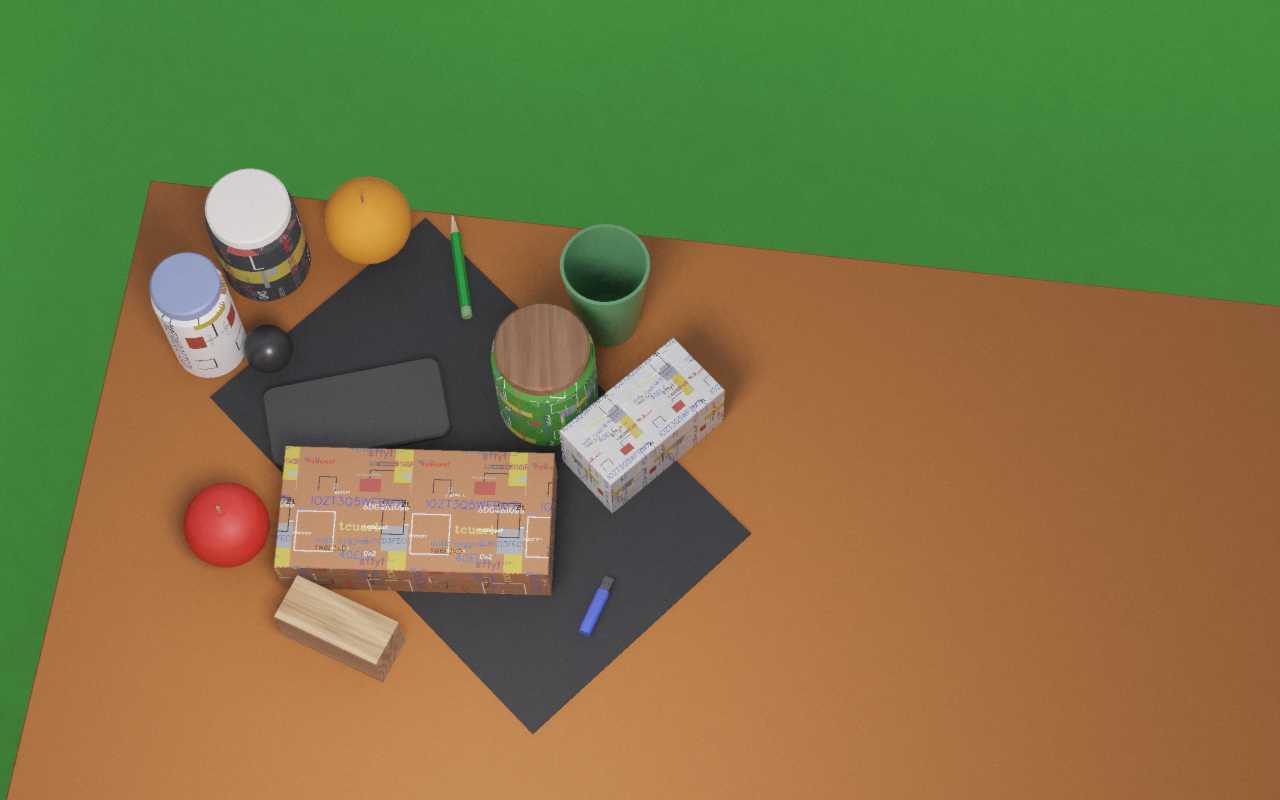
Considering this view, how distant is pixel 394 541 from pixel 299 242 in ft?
0.947

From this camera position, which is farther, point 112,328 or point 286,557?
point 112,328

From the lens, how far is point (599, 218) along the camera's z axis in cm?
285.0

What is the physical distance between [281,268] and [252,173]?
0.088m

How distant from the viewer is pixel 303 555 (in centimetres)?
197.8

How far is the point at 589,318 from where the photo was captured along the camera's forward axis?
2045mm

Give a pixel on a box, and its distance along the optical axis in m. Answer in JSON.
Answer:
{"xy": [642, 425], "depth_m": 2.002}

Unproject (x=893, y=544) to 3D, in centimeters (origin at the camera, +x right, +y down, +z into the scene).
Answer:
(21.6, 12.3, 203.6)

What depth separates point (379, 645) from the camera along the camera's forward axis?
1.952 metres

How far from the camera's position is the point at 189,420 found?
2.089 metres

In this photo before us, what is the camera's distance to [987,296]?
6.969ft

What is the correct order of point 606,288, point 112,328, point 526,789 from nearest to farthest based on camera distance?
1. point 526,789
2. point 606,288
3. point 112,328

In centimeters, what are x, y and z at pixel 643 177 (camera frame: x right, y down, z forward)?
(0.4, -26.7, 287.1)

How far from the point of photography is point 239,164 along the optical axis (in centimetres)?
288.5

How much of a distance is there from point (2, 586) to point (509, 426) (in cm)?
88.3

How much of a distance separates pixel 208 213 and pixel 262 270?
0.070 m

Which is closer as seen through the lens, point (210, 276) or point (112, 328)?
point (210, 276)

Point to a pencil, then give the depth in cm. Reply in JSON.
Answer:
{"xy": [460, 271], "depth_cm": 212.8}

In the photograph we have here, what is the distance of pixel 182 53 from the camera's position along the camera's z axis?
2.945 metres
